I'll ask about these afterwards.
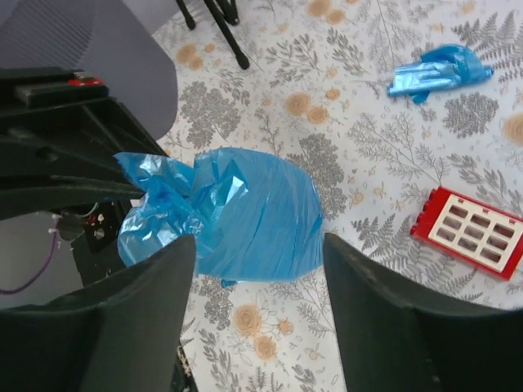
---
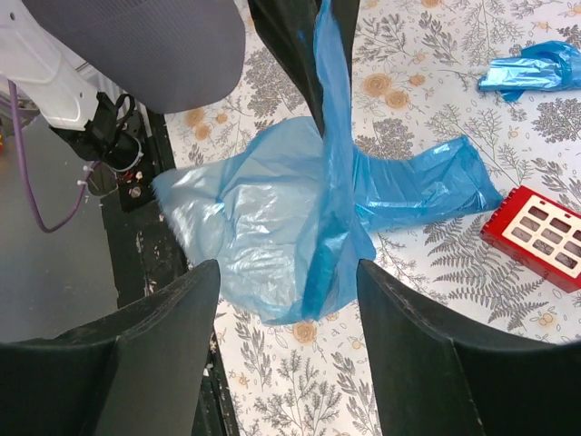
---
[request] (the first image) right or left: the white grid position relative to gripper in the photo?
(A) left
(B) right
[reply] (B)
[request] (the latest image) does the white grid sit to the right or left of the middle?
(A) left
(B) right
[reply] (B)
